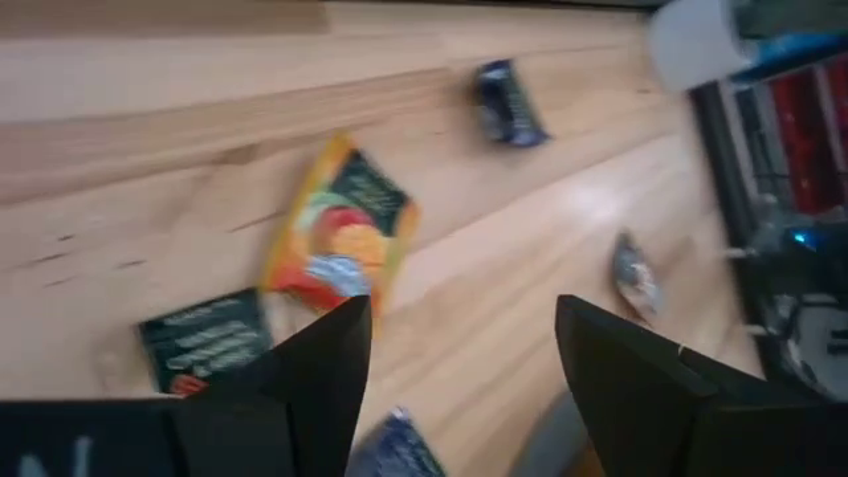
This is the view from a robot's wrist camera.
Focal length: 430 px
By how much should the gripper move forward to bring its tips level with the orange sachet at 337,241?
0.080 m
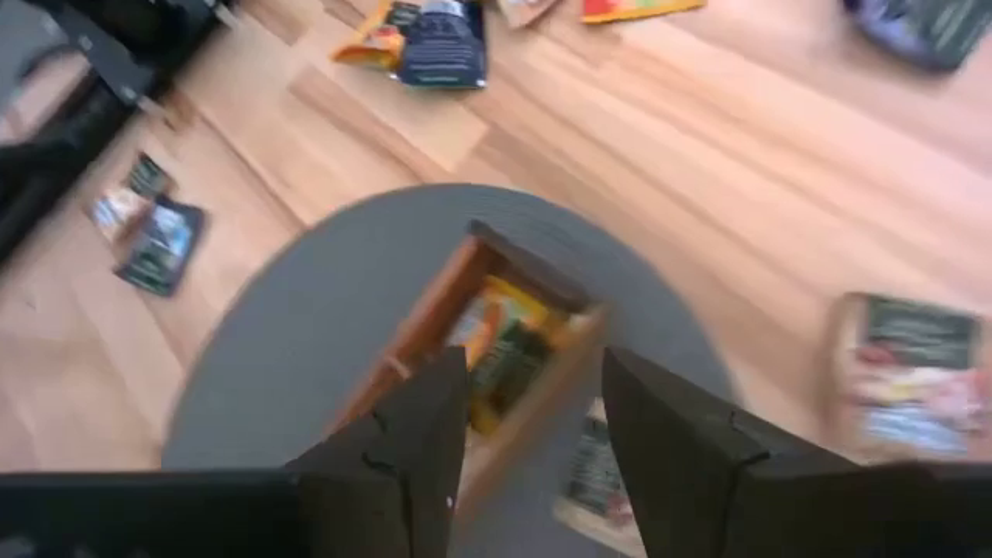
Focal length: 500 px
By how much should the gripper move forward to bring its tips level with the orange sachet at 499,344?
0.113 m
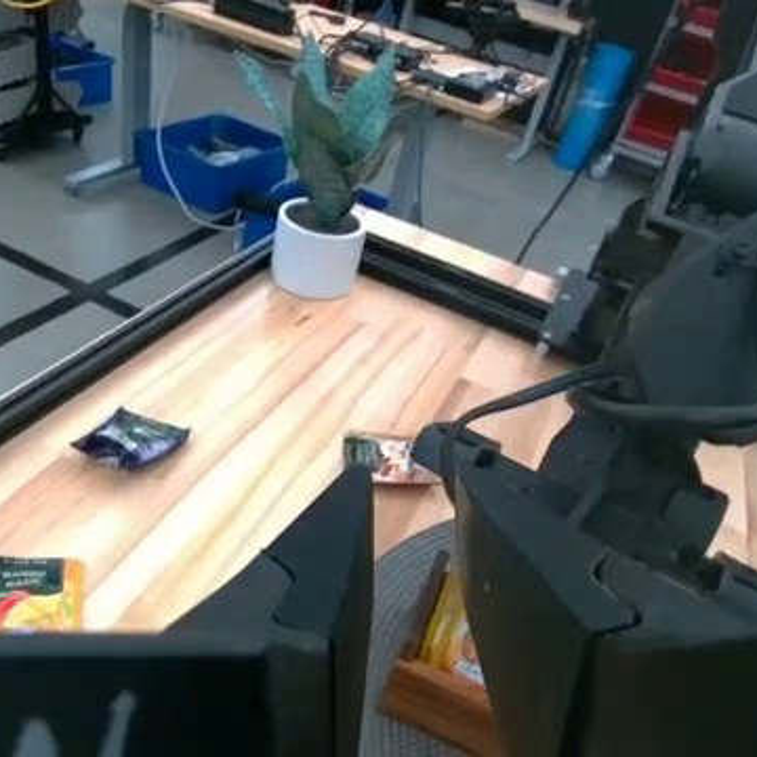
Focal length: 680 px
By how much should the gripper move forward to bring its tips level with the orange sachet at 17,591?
0.225 m
